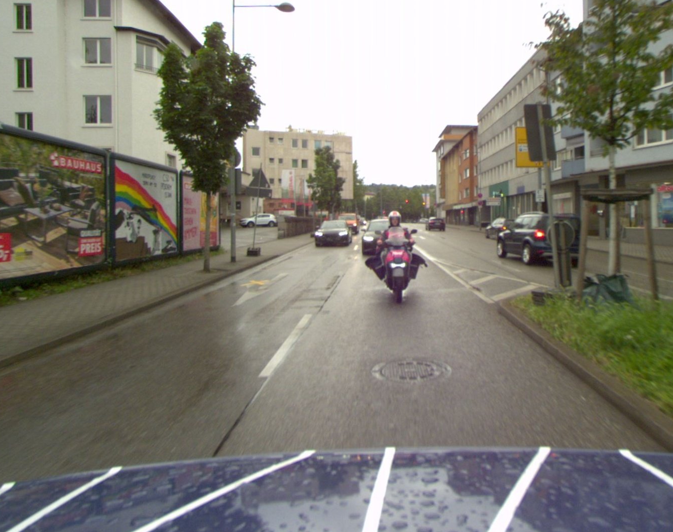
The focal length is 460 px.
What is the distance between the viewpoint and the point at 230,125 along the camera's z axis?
1280 centimetres

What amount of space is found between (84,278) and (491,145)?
47.6m

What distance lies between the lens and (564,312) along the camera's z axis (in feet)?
18.9

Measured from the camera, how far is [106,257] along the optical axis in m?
11.7

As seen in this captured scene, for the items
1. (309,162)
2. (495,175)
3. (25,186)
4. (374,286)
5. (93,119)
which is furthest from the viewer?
(309,162)

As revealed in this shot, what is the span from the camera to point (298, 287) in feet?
38.0

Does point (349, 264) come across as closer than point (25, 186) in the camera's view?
No

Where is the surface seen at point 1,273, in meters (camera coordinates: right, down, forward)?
(-5.70, 0.06, 8.78)

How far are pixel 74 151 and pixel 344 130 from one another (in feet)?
230

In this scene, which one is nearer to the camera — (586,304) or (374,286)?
(586,304)

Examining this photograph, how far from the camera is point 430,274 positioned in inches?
514

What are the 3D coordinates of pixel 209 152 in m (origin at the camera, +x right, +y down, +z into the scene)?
(-3.39, -3.16, 12.85)

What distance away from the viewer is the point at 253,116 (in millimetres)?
13092

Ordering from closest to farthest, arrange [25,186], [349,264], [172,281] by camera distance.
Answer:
[25,186], [172,281], [349,264]

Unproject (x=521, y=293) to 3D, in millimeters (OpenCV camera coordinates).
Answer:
(3948, 564, 9323)

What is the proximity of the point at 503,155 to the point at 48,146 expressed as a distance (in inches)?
1691

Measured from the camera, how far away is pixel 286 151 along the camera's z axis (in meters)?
74.7

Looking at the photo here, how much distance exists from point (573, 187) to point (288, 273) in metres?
23.5

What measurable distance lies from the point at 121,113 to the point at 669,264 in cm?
3423

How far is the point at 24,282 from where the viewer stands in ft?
30.5

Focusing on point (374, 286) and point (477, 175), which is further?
point (477, 175)

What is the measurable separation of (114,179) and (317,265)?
23.0 ft

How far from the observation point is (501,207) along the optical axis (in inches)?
1871
